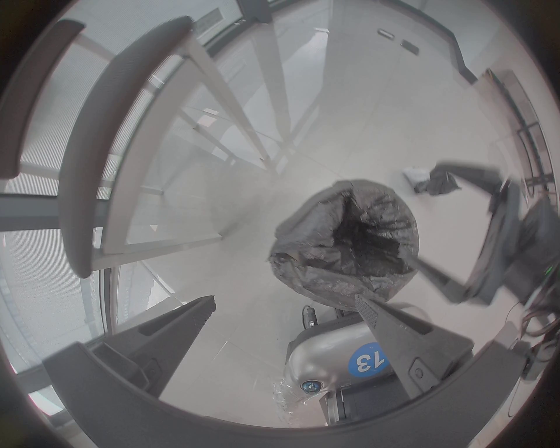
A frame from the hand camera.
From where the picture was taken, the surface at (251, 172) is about 50 cm away.
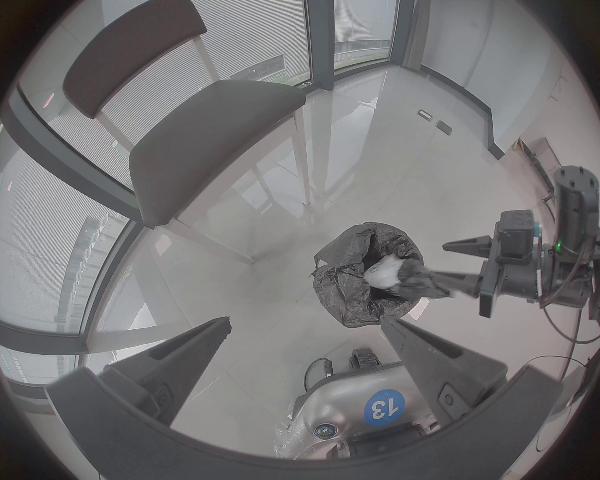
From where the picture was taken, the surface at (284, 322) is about 54 cm away.
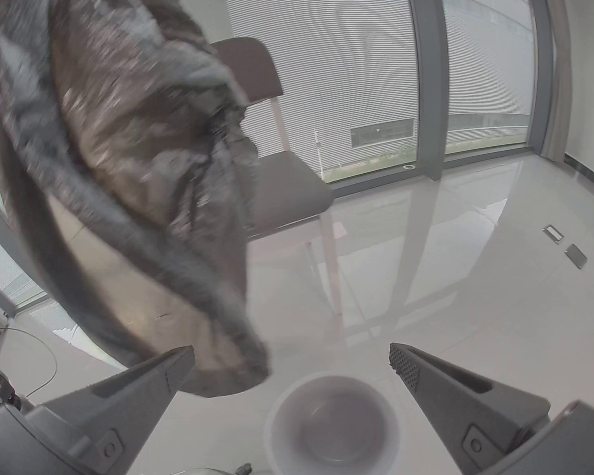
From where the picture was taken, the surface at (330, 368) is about 52 cm away.
